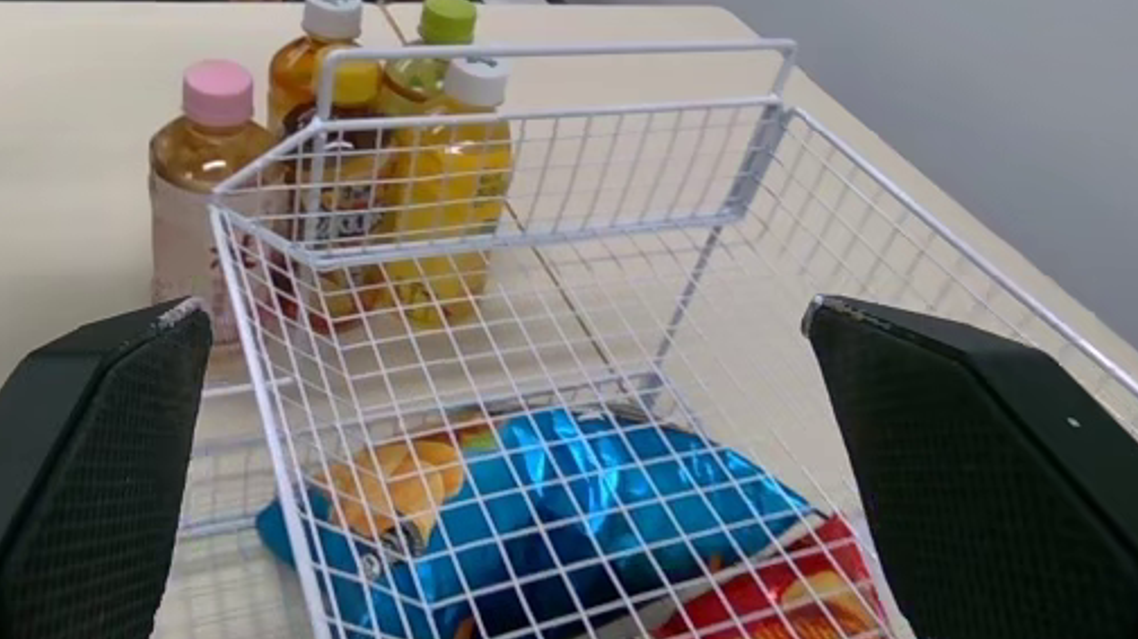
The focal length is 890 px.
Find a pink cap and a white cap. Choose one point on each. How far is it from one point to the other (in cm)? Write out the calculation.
Pink cap: pixel (215, 86), depth: about 38.8 cm
White cap: pixel (333, 7), depth: about 46.5 cm
Gap across the image: about 7.0 cm
Depth gap = 46.5 - 38.8 = 7.7 cm
Total distance = sqrt(gap across the image^2 + depth gap^2) = sqrt(7.0^2 + 7.7^2) = 10.4 cm
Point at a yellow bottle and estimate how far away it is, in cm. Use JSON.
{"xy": [452, 165], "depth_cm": 42.7}
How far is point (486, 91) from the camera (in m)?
0.434
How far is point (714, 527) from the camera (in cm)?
33.2
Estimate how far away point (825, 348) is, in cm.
10.1
